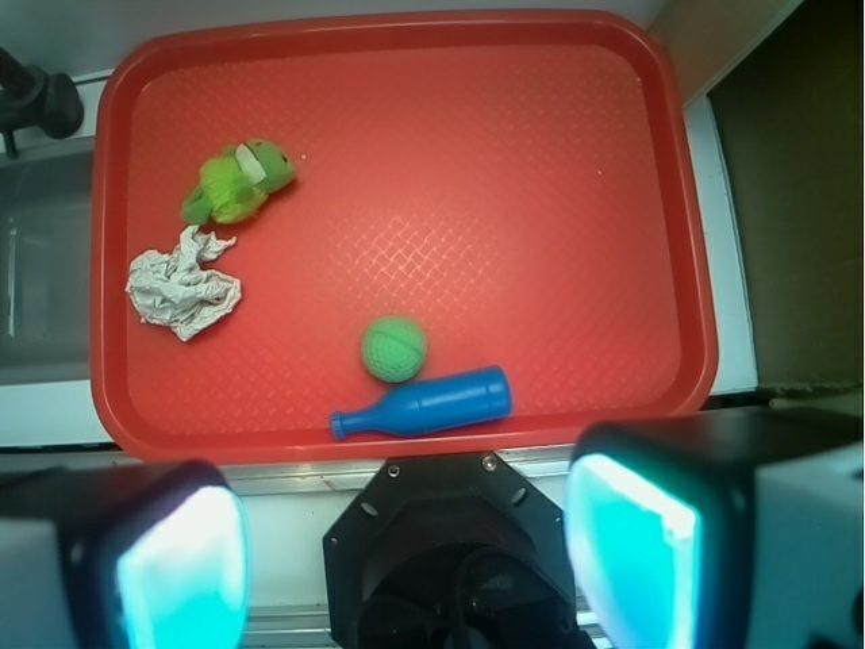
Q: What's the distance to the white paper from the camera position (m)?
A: 0.27 m
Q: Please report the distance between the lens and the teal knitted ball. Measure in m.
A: 0.27 m
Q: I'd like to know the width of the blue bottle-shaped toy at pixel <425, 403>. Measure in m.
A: 0.03 m
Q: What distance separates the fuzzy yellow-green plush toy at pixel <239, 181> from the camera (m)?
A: 0.27 m
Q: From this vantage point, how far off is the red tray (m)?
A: 0.30 m
